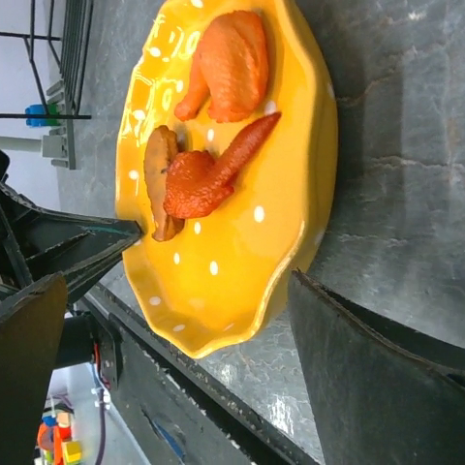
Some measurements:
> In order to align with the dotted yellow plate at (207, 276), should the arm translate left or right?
Right, judging by the image.
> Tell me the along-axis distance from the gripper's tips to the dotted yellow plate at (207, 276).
About 0.049 meters along the axis.
